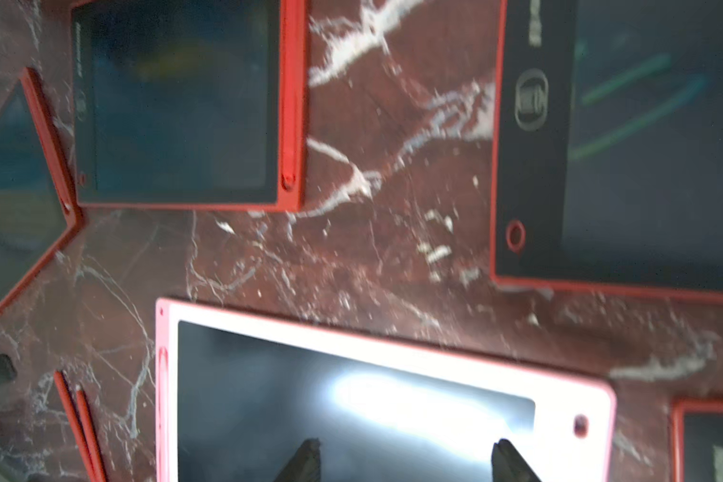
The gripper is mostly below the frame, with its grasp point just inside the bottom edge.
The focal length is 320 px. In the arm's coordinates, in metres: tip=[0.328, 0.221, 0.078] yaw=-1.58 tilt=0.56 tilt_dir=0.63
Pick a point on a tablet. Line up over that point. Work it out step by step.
Tablet: at (407, 411)
Going straight down, the gripper lands at: (452, 383)
Error right in the image ≈ -0.023 m
Error up in the image ≈ -0.016 m
Image right, in the arm's axes = (cos(yaw), sin(yaw)) = (cos(-1.58), sin(-1.58)) = (-0.009, -1.000)
Image up, in the arm's axes = (-sin(yaw), cos(yaw)) = (1.000, -0.009)
Move = error right * image right + error up * image up = -0.023 * (-0.009, -1.000) + (-0.016) * (1.000, -0.009) = (-0.016, 0.023) m
Target = tip + move = (0.328, 0.221) + (-0.016, 0.023) = (0.312, 0.244) m
Length of the move = sqrt((-0.016)^2 + 0.023^2) = 0.028 m
Lined up before moving (within 0.02 m)? 0.028 >= 0.02, so no
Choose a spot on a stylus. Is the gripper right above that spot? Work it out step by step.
Stylus: at (79, 393)
Going straight down, the gripper lands at: (452, 383)
Error right in the image ≈ -0.329 m
Error up in the image ≈ -0.052 m
Image right, in the arm's axes = (cos(yaw), sin(yaw)) = (cos(-1.58), sin(-1.58)) = (-0.009, -1.000)
Image up, in the arm's axes = (-sin(yaw), cos(yaw)) = (1.000, -0.009)
Move = error right * image right + error up * image up = -0.329 * (-0.009, -1.000) + (-0.052) * (1.000, -0.009) = (-0.049, 0.329) m
Target = tip + move = (0.328, 0.221) + (-0.049, 0.329) = (0.279, 0.550) m
Length of the move = sqrt((-0.049)^2 + 0.329^2) = 0.333 m
Lined up (within 0.02 m)? 0.333 >= 0.02, so no
